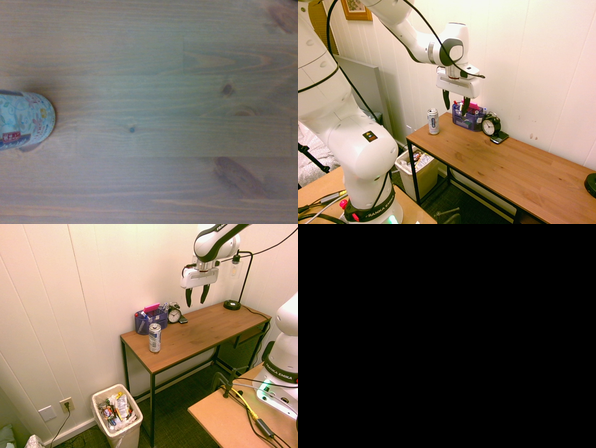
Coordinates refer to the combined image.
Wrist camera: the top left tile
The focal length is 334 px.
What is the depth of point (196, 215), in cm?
36.8
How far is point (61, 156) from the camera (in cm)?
37.2
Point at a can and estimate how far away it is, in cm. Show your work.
Pixel: (22, 120)
Edge pixels: (27, 92), (27, 146)
Apparent size = 146 - 92 = 54 px
Physical size ≈ 5.2 cm
Depth = focal length × physical size / apparent size = 334 × 5.2 / 54 = 32.2 cm
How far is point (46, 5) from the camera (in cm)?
37.8
